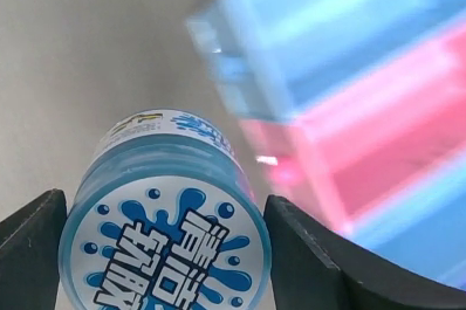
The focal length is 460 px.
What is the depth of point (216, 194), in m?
0.119
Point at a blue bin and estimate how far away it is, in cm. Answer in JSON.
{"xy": [300, 29], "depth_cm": 30.5}
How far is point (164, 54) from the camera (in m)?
0.290
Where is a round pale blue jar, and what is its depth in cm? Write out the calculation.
Position in the image: (165, 245)
Edges: (75, 199), (270, 268)
Apparent size = sqrt((270 - 75)^2 + (268 - 199)^2) = 207 px
Actual size: about 5.7 cm
Depth = focal length * actual size / apparent size = 460 * 5.7 / 207 = 12.7 cm
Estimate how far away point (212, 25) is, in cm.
29.4
